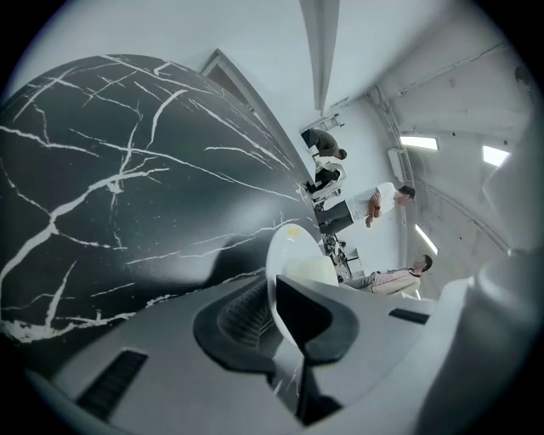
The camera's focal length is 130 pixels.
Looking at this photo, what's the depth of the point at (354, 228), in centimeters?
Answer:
427.0 centimeters
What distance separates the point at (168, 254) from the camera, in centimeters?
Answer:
9.0 centimeters
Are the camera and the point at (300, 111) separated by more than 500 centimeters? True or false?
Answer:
false
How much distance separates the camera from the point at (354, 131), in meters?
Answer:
2.985 meters
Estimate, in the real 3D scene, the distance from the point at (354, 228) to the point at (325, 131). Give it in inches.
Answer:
135.8 inches
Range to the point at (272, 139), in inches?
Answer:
18.0 inches
